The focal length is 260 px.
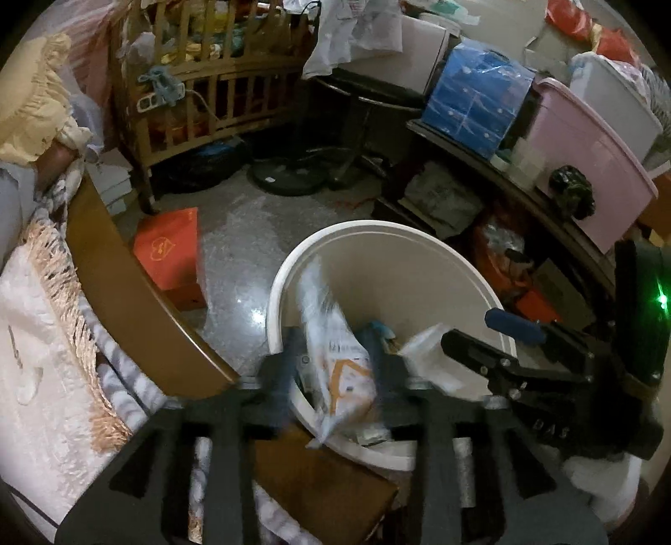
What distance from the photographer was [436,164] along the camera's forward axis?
806 millimetres

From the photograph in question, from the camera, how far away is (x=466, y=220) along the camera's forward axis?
2.702ft

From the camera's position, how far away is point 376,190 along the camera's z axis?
1.185 meters

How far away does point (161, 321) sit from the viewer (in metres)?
0.173

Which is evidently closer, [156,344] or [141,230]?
[156,344]

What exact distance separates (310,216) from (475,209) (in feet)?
2.010

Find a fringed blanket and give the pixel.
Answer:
(45, 335)

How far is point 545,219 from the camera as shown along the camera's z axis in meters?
0.565

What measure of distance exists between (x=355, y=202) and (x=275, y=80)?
65.6cm

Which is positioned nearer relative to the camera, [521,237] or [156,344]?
[156,344]

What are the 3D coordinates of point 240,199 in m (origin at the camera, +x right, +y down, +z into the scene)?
(-0.364, -0.297, 0.954)

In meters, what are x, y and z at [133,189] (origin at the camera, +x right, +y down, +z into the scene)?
(-0.750, -0.321, 0.727)

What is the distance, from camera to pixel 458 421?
0.200 feet

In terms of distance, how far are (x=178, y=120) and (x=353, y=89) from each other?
2.084ft

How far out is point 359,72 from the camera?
0.796 m

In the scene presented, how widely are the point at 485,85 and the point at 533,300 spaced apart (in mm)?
749

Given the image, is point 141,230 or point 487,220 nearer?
point 141,230

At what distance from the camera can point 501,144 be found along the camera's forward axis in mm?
620

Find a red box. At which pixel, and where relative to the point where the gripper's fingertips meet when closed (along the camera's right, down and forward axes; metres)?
(169,247), offset (-0.451, -0.107, 0.484)
